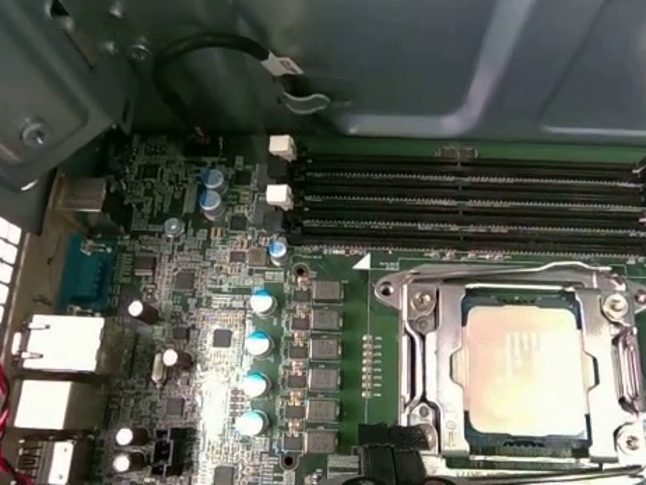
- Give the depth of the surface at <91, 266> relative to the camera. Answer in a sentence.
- The depth is 205 millimetres.
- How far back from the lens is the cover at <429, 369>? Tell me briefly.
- Somewhere near 189 millimetres.
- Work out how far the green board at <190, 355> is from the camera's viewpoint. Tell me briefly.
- Depth: 200 millimetres.
